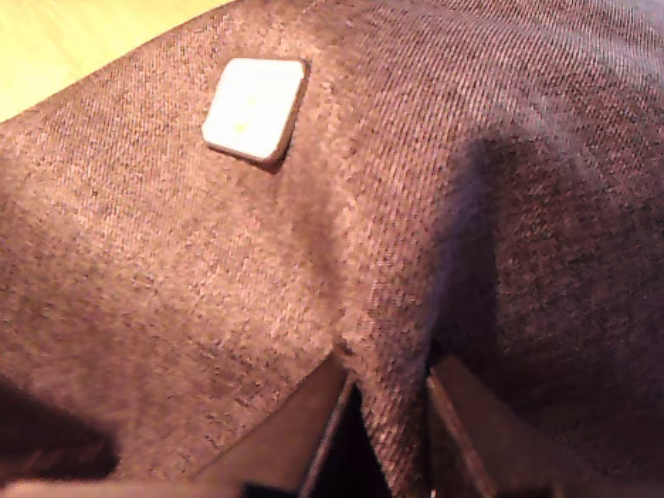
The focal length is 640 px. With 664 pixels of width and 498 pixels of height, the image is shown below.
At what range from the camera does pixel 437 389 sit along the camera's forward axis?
0.346 ft

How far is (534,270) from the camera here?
0.148 meters

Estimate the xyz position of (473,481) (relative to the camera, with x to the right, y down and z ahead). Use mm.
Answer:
(18, 30, 83)

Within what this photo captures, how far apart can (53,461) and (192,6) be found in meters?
0.557

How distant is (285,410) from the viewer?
0.098 m

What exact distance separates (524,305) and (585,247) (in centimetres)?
2.2

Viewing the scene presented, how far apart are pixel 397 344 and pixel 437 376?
0.017 metres

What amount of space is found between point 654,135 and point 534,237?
0.159 feet

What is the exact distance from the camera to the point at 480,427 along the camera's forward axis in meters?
0.092

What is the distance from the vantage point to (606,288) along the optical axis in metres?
0.155

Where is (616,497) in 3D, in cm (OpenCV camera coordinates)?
(2.5, 2.2, 5.6)

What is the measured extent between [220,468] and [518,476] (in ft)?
0.122

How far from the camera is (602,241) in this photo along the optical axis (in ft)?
0.506

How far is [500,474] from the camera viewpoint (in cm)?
8.0

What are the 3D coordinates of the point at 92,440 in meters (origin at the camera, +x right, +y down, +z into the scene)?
(-0.069, 0.055, 0.195)

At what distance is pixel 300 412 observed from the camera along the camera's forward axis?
98mm

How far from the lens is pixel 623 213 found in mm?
156
